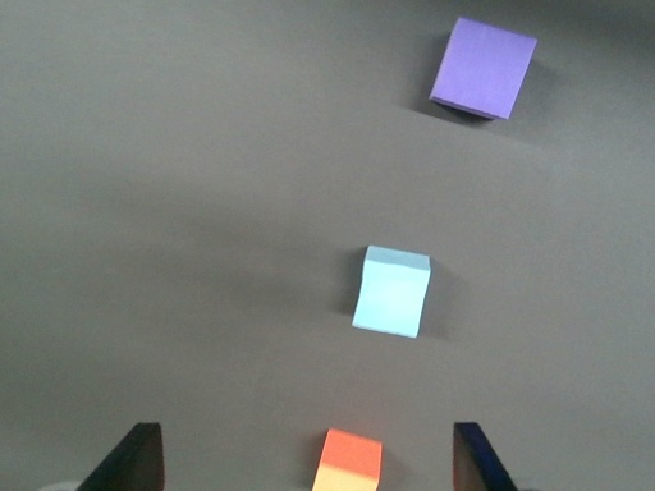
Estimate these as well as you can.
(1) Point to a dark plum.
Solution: Not in view.
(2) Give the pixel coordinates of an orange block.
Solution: <346, 478>
